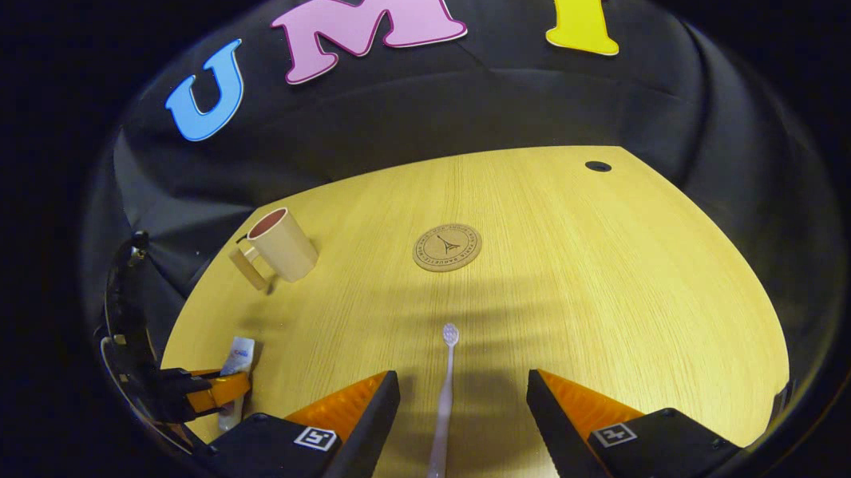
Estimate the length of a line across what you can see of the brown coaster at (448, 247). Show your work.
Real size ~ 9.2 cm
Edge pixels: (414, 255), (480, 239)
Size in pixels = sqrt((480 - 414)**2 + (255 - 239)**2) = 68 px
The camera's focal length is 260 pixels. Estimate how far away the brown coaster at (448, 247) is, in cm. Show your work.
Depth = focal length * real size / size in pixels = 260 * 9.2 / 68 = 35.2 cm
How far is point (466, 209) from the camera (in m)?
0.395
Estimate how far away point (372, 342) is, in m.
0.254
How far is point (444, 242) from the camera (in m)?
0.347
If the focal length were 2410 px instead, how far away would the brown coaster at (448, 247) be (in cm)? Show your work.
Depth = focal length * real size / size in pixels = 2410 * 9.2 / 68 = 326.1 cm
